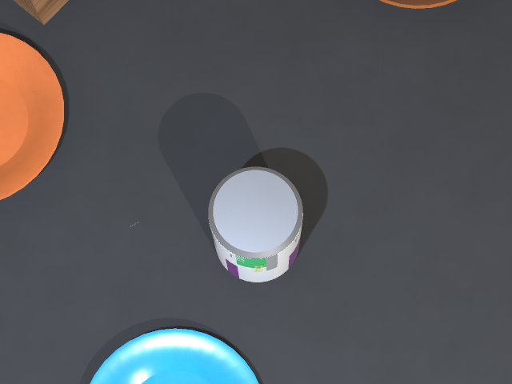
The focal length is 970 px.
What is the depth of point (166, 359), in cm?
82.1
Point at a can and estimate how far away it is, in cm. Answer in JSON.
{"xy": [256, 223], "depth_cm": 74.8}
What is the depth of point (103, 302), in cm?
84.4
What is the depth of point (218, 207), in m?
0.752
